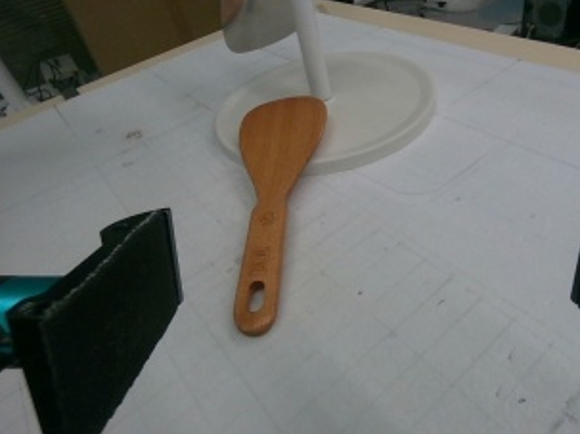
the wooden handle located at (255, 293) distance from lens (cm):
24.3
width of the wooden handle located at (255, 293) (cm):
2.5
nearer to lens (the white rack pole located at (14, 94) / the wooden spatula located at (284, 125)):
wooden spatula
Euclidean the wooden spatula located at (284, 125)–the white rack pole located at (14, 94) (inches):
90.7
